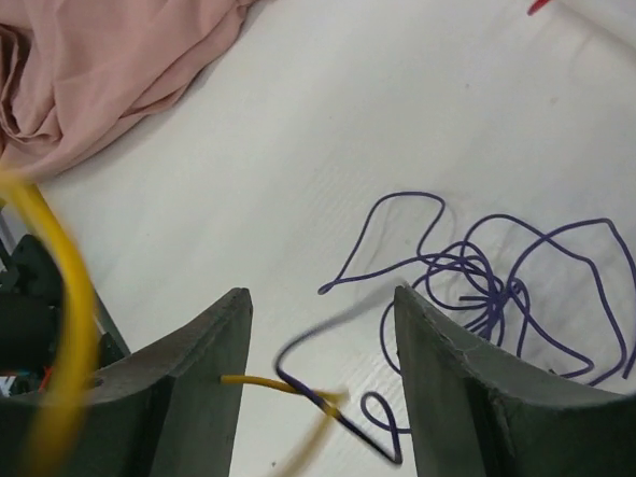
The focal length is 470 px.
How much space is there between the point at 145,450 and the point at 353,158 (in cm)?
22.2

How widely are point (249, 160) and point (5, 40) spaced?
332 mm

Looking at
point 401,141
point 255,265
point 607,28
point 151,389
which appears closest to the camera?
point 151,389

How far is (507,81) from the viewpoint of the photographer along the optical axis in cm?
23.1

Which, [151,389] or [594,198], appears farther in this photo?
[594,198]

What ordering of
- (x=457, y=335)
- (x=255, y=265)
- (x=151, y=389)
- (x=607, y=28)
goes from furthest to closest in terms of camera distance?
(x=255, y=265), (x=607, y=28), (x=457, y=335), (x=151, y=389)

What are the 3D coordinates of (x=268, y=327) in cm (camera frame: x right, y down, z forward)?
(-2.9, 5.3, 27.5)

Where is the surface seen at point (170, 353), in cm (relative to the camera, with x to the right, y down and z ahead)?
(-2.9, 2.2, 9.1)

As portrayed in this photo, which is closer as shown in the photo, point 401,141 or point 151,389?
point 151,389

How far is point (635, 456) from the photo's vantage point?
0.126 ft

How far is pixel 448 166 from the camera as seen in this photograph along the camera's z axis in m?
0.238

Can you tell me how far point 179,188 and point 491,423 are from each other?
0.310 meters

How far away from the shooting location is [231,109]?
0.329 m

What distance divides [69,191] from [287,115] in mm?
232

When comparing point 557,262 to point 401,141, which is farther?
point 401,141

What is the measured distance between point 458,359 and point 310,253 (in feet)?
0.611

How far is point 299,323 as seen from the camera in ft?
0.866

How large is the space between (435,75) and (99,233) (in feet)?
0.934

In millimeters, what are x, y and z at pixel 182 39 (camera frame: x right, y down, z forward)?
(-95, -139, 327)

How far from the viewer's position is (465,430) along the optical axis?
74 millimetres

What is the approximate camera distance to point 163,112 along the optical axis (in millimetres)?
368

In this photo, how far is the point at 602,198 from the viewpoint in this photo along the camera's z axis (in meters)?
0.198

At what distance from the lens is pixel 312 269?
0.876 feet
